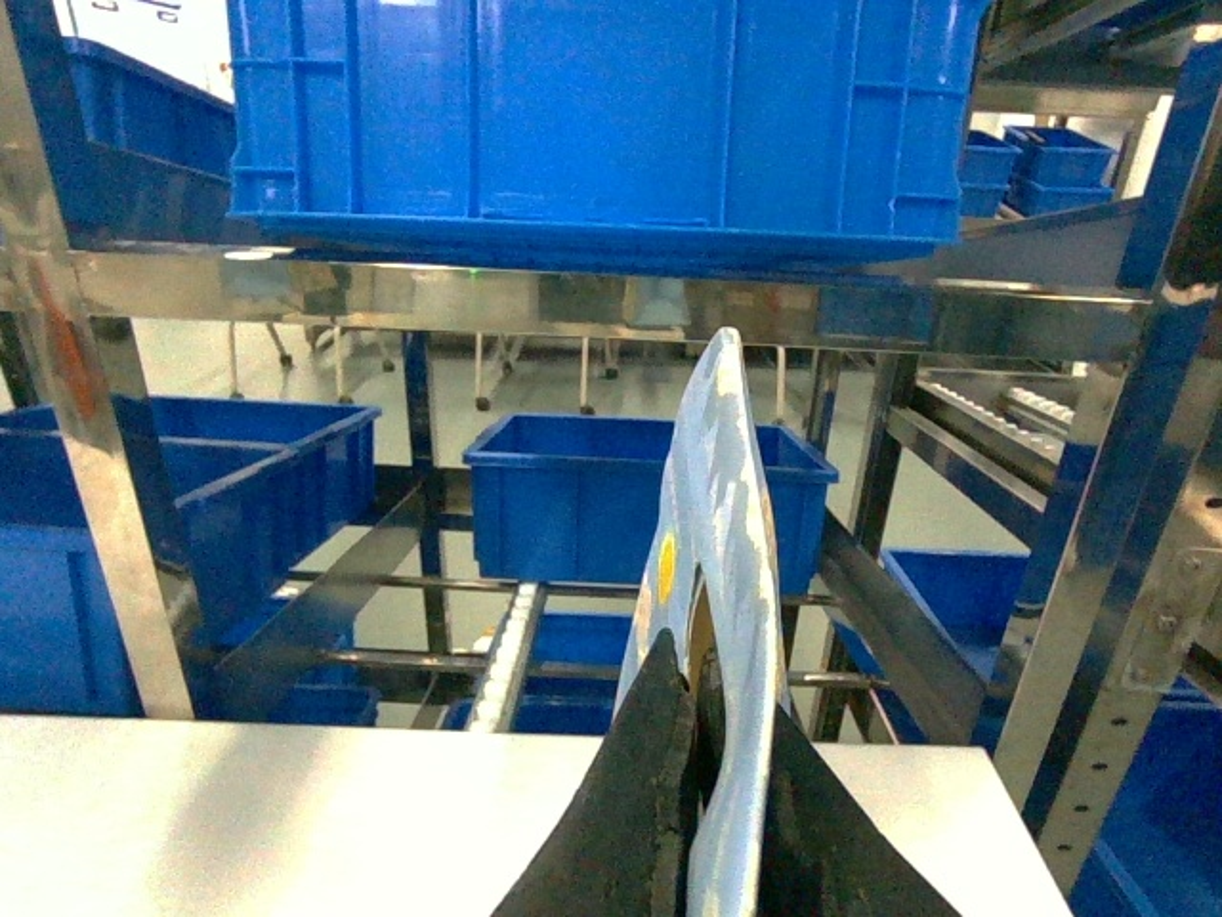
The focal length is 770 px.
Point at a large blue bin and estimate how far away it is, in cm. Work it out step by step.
Position in the image: (684, 138)
Endpoints: (239, 137), (961, 137)
Apparent span = 961 - 239 = 722 px
Physical span ≈ 37.9 cm
Depth = focal length × physical span / apparent span = 770 × 37.9 / 722 = 40.4 cm
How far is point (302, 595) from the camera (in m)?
0.797
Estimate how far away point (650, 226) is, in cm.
40.0
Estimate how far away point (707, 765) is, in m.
0.083
